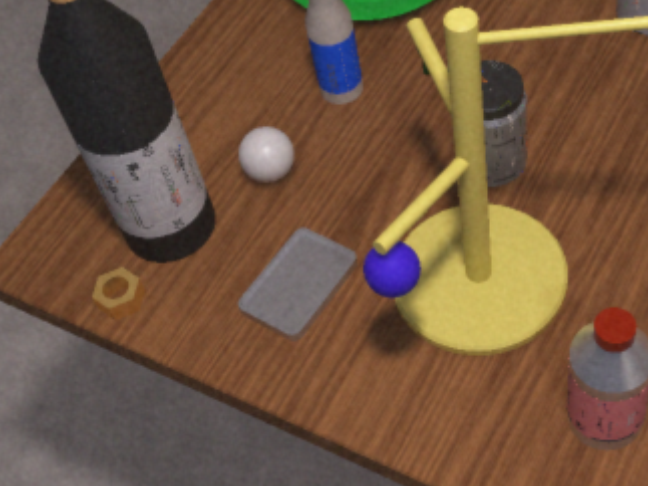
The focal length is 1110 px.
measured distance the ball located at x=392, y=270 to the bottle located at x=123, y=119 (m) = 0.256
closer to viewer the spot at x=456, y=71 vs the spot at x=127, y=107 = spot at x=456, y=71
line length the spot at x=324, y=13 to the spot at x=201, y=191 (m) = 0.203
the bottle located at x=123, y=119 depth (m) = 0.897
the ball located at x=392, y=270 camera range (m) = 0.805
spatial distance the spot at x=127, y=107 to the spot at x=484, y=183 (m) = 0.287
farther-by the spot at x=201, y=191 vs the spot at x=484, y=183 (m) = 0.162
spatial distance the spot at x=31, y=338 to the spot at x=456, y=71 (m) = 1.392
